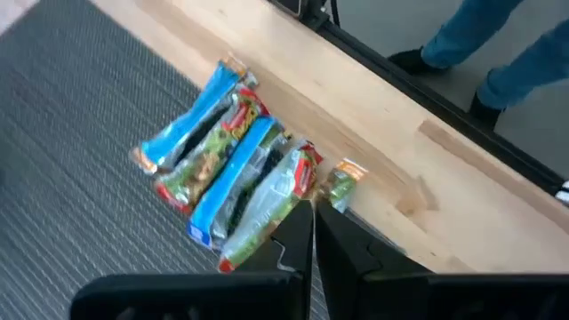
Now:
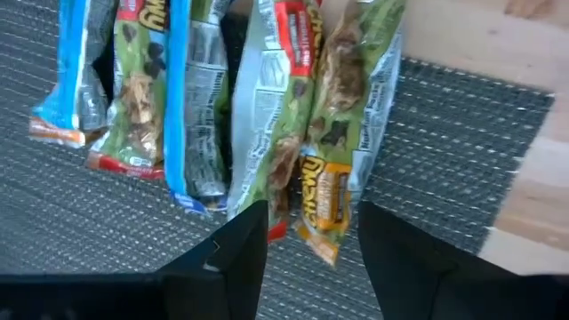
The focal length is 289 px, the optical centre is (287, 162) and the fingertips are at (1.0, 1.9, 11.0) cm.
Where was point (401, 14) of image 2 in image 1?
[351, 189]
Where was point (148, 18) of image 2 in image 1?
[235, 133]
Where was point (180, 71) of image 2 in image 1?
[241, 165]
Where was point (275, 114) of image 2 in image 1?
[275, 206]
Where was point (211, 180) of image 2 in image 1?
[221, 227]
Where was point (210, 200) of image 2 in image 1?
[214, 238]
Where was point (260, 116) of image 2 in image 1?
[266, 204]
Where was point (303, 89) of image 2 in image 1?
[295, 201]
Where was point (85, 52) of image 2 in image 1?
[191, 130]
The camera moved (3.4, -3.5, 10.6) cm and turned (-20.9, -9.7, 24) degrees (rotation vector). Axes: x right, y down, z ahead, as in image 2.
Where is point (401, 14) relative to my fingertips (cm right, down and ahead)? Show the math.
Match in image 1: (351, 189)
Lens distortion: small, but the shift is too small to rely on once the turn is undone
Estimated depth ≈ 10.9 cm
Right of the camera ≈ 4.4 cm
Down from the camera ≈ -5.7 cm
Offset = (right, down, depth) - fingertips = (4.4, -5.7, 10.9) - (1.0, 1.9, 11.0) = (3.4, -7.6, -0.1) cm
If I closed now, would that point be between the fingertips? no
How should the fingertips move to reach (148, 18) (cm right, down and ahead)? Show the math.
Match in image 1: (235, 133)
Lens distortion: small
With the camera's turn undone = (235, 133) rotated by (20.9, 9.7, -24) degrees = (250, 38)
Shift in x = 250 - 148 = 102 px
Pixels from centre = 250 - 287 = -37 px
Depth = (focal length × move right - pixels from centre × move ahead) / shift = (289 × 3.4 - (-37) × 10.6) / 102 = (982.6 - (-392.2)) / 102 = 1374.8 / 102 = 13.5 cm
Right of the camera = (x - centre x) × depth / focal length = (148 - 287) × 13.5 / 289 = -6.5 cm
Down from the camera = (y - centre y) × depth / focal length = (18 - 162) × 13.5 / 289 = -6.7 cm
Offset = (right, down, depth) - fingertips = (-6.5, -6.7, 13.5) - (1.0, 1.9, 11.0) = (-7.5, -8.6, 2.5) cm
If I closed now, would that point be between the fingertips? no
